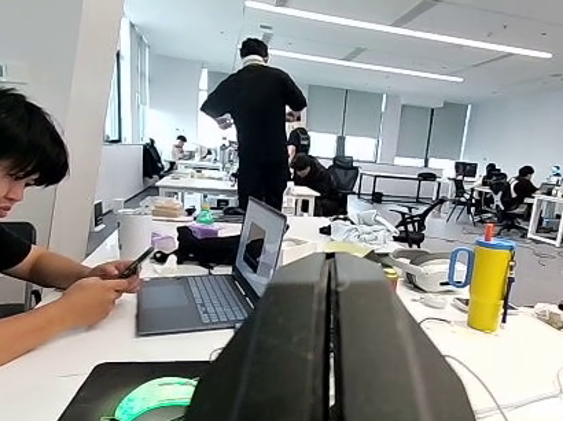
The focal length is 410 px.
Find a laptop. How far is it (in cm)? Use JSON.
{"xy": [177, 305], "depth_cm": 92.9}
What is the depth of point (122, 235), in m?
1.126
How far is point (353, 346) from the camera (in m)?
0.065
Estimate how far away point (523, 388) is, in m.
0.722
